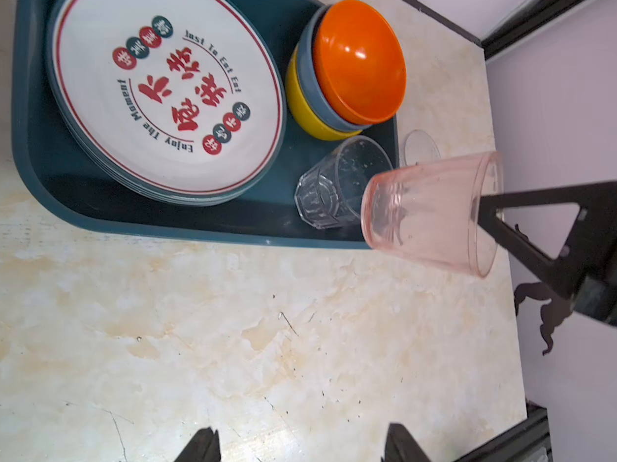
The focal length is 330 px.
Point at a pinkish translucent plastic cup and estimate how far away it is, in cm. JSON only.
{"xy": [419, 201], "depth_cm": 20.0}
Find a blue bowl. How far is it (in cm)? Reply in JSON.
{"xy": [317, 101], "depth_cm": 32.9}
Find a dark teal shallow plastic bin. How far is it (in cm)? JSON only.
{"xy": [64, 179], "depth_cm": 26.9}
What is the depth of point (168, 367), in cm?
30.3
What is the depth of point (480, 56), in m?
0.683
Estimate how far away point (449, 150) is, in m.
0.585
